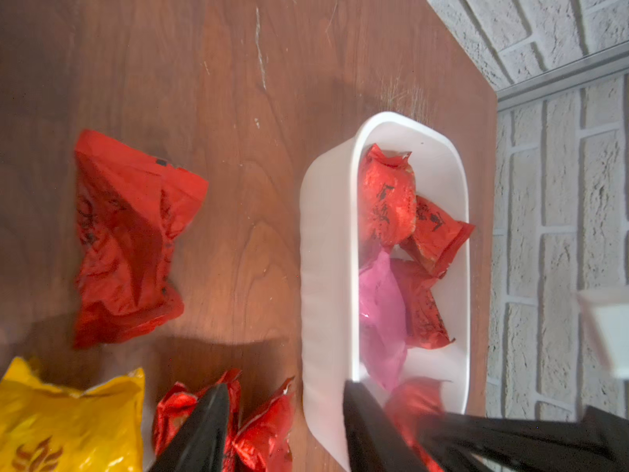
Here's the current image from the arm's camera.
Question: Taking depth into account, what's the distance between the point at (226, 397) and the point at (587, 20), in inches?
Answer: 24.9 in

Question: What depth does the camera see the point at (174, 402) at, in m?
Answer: 0.121 m

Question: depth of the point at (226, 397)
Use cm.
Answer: 9.0 cm

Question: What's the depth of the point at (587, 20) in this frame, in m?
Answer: 0.425 m

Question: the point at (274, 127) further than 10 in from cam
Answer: no

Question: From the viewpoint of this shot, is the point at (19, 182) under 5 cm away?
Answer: no

